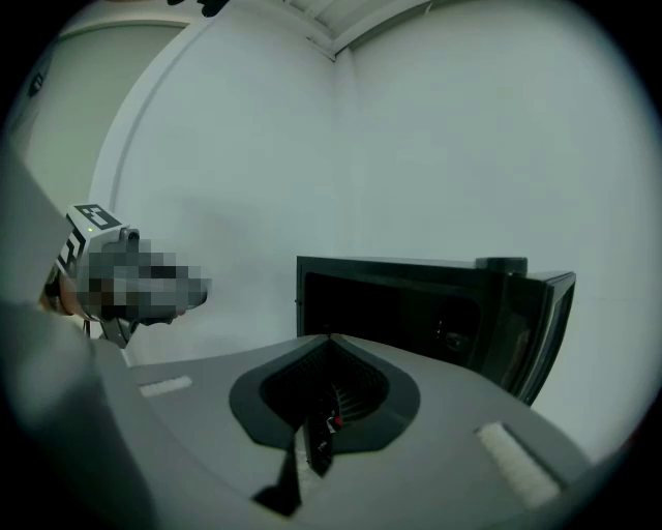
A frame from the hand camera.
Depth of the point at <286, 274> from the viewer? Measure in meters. ~0.640 meters
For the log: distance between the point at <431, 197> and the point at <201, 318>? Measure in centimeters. ~92.1 centimeters
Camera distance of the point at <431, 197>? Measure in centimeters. ~48.7 centimeters
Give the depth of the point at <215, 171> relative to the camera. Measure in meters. ~0.427 meters
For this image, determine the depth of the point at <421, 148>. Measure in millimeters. ~490 millimeters
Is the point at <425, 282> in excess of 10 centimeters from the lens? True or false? True
